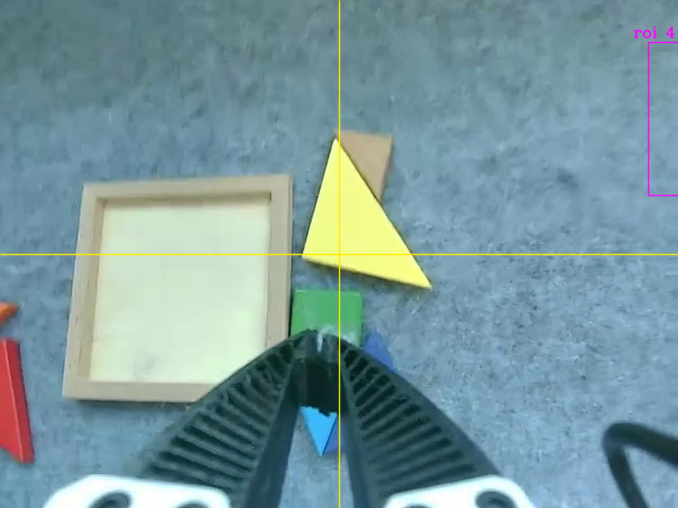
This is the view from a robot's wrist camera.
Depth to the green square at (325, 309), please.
238 millimeters

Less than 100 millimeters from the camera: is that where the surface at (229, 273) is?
no

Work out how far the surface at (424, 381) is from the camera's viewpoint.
234 millimeters

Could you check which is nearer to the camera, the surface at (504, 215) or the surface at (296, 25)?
the surface at (504, 215)

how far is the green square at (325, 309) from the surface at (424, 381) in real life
60 millimeters

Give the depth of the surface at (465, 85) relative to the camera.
259 millimeters

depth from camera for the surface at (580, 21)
256 millimeters

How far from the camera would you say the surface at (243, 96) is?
277 millimeters

